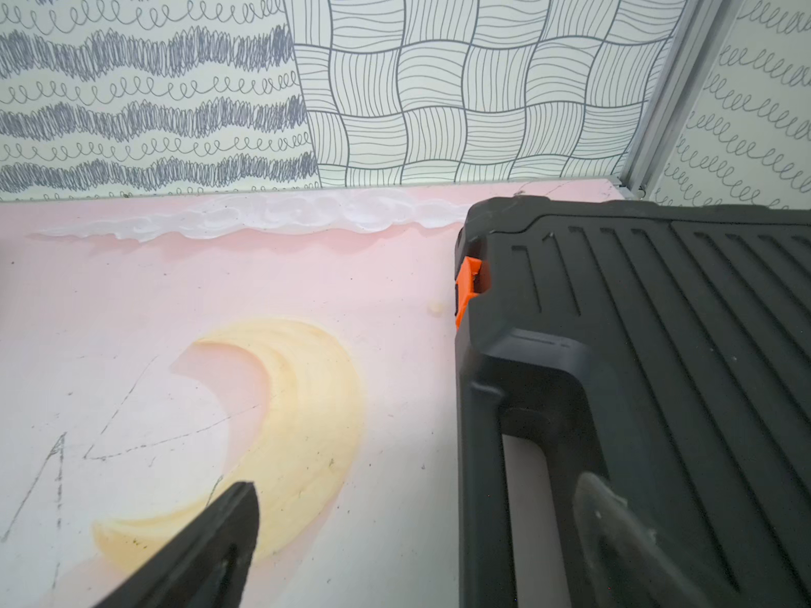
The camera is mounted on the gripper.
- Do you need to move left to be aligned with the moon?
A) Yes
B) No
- A
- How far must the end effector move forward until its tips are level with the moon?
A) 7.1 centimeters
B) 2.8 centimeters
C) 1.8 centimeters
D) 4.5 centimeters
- A
